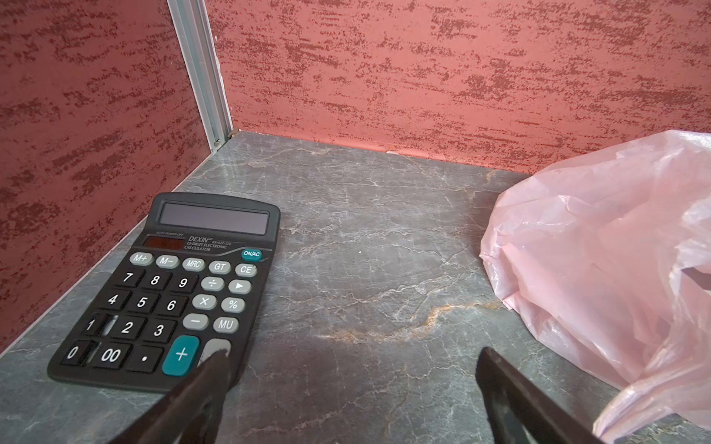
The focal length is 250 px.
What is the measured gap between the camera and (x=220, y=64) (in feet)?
1.302

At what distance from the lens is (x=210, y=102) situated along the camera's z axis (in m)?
0.405

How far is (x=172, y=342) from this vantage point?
171 millimetres

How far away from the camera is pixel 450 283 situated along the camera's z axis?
0.807ft

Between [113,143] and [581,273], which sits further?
[113,143]

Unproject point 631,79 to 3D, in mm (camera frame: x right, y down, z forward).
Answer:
(381, -180, 340)

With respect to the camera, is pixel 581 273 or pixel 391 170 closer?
pixel 581 273

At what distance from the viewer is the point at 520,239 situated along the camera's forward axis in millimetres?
234

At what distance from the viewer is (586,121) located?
1.243 feet

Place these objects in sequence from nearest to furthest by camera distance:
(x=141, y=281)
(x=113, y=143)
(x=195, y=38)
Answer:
(x=141, y=281) → (x=113, y=143) → (x=195, y=38)

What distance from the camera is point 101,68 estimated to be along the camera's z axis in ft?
0.853

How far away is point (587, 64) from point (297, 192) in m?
0.423

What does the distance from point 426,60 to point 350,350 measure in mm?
366

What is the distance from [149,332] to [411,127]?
0.412 m

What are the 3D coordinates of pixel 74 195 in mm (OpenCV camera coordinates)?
(-282, -24, 252)

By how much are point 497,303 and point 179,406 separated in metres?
0.250

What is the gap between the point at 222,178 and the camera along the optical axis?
0.332 meters

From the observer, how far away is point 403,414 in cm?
16.8

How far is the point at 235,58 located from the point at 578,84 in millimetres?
507

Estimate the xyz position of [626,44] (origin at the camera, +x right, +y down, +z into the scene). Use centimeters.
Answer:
(34.9, -21.1, 31.8)

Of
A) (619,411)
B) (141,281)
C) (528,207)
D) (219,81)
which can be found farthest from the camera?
(219,81)

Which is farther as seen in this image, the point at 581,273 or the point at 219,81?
the point at 219,81

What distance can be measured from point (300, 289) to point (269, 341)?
0.047 meters
